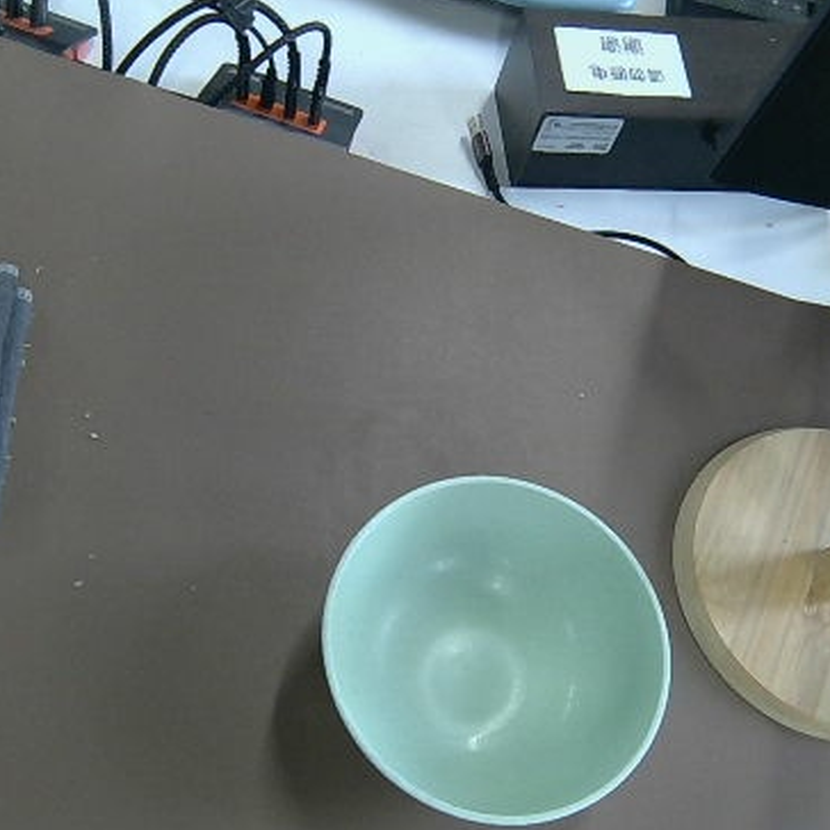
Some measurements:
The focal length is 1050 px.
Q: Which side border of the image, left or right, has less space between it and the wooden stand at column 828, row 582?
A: right
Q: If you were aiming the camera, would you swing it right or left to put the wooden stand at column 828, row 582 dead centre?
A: right
